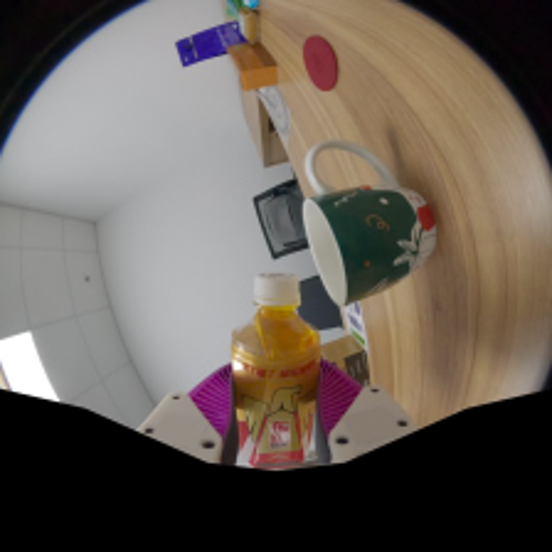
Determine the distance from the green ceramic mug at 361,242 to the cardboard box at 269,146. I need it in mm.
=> The distance from the green ceramic mug at 361,242 to the cardboard box at 269,146 is 1104 millimetres.
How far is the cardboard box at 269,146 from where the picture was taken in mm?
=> The distance from the camera to the cardboard box at 269,146 is 1004 millimetres.
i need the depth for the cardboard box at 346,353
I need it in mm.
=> From the look of it, the cardboard box at 346,353 is 447 millimetres from the camera.
